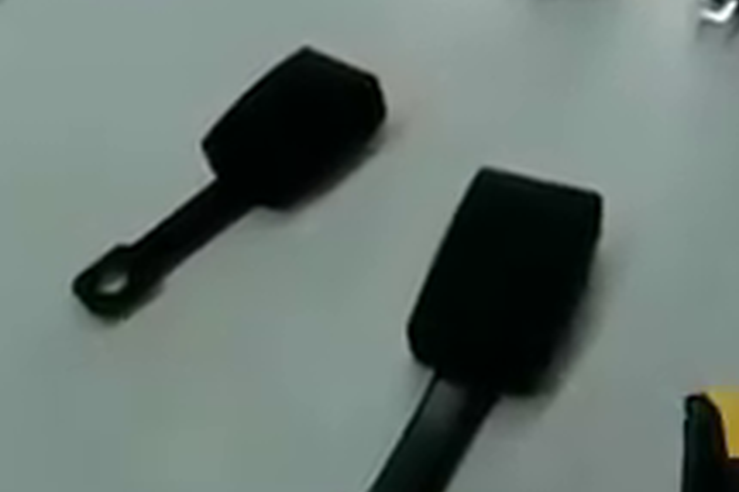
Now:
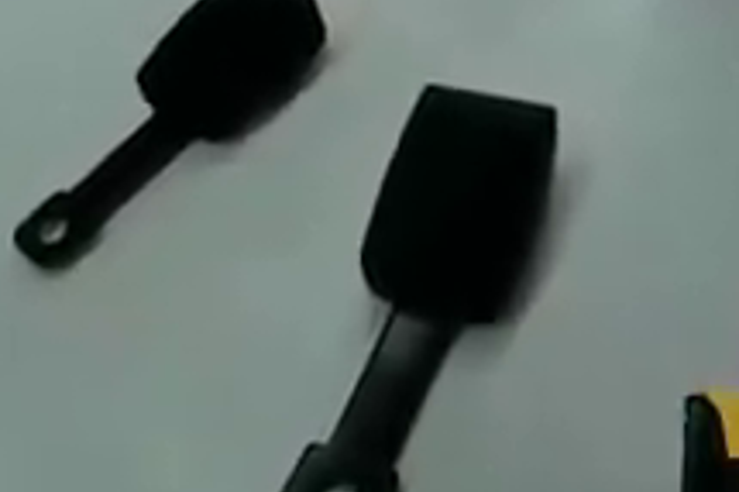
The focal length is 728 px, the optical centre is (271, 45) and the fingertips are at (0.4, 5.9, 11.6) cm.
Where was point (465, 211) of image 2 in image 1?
[512, 286]
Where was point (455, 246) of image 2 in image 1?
[498, 320]
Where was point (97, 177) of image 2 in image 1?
[158, 234]
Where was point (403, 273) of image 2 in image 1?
[447, 343]
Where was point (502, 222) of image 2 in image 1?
[544, 300]
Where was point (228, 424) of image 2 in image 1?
[269, 476]
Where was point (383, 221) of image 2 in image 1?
[431, 294]
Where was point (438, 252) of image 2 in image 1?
[481, 325]
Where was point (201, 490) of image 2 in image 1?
out of view
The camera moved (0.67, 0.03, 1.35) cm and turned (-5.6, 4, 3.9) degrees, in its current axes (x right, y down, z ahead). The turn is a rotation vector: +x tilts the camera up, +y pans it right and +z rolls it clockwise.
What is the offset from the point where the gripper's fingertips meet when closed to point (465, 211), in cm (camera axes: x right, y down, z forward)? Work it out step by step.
Match in image 1: (512, 286)
Lens distortion: too large to triangulate
Depth ≈ 21.0 cm
Right of the camera ≈ 5.8 cm
Down from the camera ≈ 5.0 cm
Offset = (right, down, depth) − fingertips = (5.8, 5.0, 21.0) − (0.4, 5.9, 11.6) = (5.4, -0.9, 9.4) cm
If I closed now, would that point be between the fingertips? no
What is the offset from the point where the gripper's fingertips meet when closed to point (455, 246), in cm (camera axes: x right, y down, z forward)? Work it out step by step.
Match in image 1: (498, 320)
Lens distortion: too large to triangulate
Depth ≈ 20.5 cm
Right of the camera ≈ 5.4 cm
Down from the camera ≈ 5.9 cm
Offset = (right, down, depth) − fingertips = (5.4, 5.9, 20.5) − (0.4, 5.9, 11.6) = (5.0, 0.0, 8.9) cm
If I closed now, would that point be between the fingertips? no
